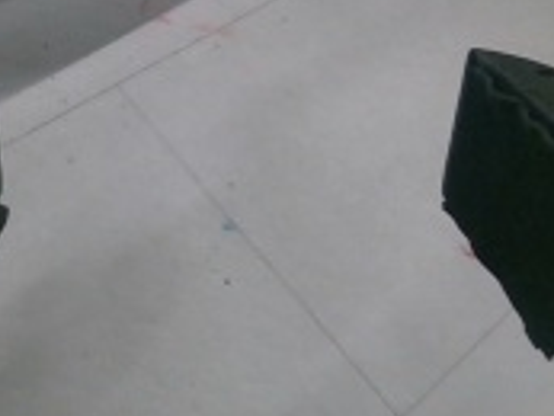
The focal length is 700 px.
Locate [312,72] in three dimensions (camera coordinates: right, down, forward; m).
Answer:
(0.008, -0.034, 0.173)

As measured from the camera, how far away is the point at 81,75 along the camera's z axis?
157 mm

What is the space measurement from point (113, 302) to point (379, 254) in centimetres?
5.8

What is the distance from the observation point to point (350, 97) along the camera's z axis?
0.172 m

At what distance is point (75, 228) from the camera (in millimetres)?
140

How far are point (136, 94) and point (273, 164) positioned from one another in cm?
3.6

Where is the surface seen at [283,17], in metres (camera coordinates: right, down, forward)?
(0.001, -0.049, 0.179)

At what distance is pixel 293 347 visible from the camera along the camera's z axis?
14.1 cm

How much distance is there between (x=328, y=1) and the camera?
18.5 centimetres

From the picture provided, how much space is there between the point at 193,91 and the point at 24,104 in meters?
0.039

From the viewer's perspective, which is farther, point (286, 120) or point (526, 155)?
point (286, 120)

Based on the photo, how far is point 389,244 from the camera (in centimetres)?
15.7

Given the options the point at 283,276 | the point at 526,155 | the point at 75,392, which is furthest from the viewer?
the point at 283,276

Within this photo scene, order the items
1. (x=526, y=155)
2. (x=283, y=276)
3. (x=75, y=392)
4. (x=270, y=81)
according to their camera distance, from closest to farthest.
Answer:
1. (x=526, y=155)
2. (x=75, y=392)
3. (x=283, y=276)
4. (x=270, y=81)

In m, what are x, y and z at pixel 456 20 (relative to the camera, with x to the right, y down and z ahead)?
(0.048, -0.051, 0.192)

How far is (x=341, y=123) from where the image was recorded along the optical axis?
0.168 metres

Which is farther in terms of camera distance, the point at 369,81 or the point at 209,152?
the point at 369,81

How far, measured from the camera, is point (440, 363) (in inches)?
5.79

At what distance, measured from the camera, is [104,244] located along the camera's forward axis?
0.459ft

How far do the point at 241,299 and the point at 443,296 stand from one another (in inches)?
1.72

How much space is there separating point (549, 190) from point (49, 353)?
0.089 metres

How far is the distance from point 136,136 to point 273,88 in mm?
36
